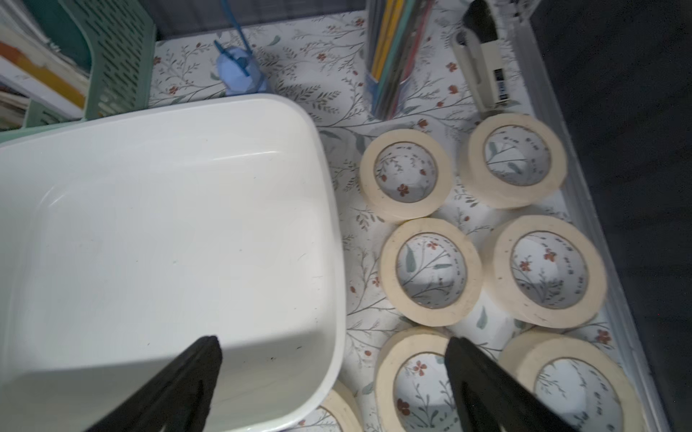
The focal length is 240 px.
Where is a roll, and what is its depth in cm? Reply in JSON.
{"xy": [513, 159], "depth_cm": 34.6}
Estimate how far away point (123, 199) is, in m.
0.370
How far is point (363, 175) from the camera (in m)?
0.319
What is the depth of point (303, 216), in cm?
34.4
